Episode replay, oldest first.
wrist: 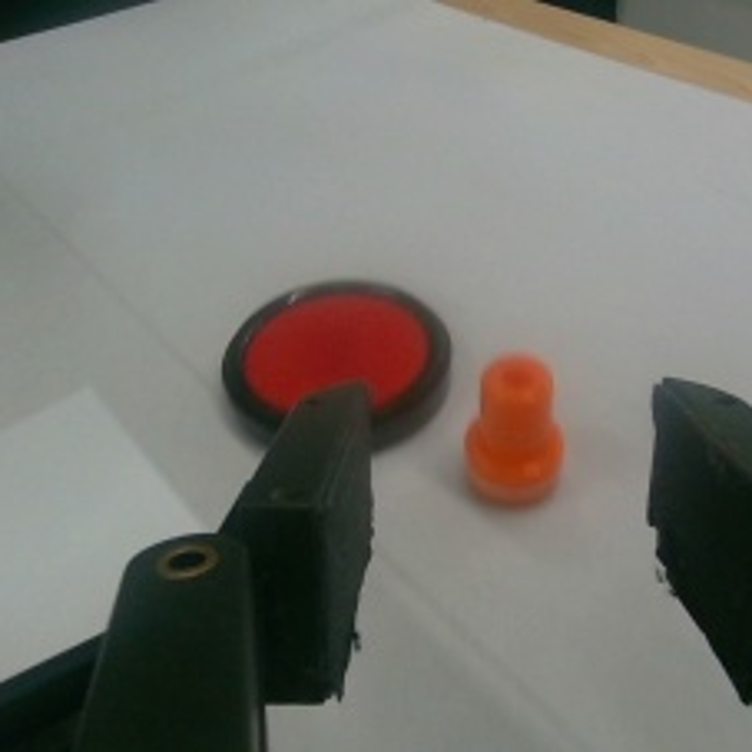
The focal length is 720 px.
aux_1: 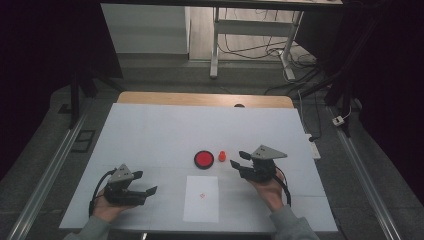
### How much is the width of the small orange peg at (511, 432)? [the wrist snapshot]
2.4 centimetres or so.

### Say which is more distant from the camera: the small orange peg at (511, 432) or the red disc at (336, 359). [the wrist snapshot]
The more distant is the red disc.

